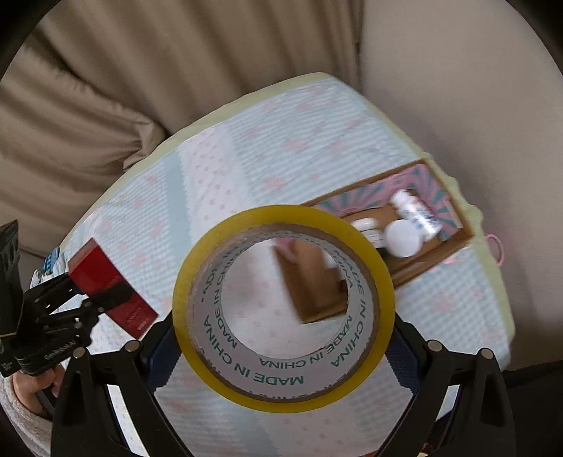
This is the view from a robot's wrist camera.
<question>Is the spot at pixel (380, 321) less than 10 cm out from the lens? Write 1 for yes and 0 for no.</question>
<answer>1</answer>
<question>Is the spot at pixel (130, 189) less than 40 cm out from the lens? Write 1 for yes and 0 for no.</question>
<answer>0</answer>
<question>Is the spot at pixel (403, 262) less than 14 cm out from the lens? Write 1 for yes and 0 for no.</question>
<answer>0</answer>
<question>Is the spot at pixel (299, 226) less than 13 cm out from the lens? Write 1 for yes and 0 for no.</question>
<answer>1</answer>
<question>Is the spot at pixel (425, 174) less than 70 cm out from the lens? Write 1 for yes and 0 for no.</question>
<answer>1</answer>
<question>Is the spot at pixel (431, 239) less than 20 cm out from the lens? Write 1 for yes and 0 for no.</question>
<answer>0</answer>
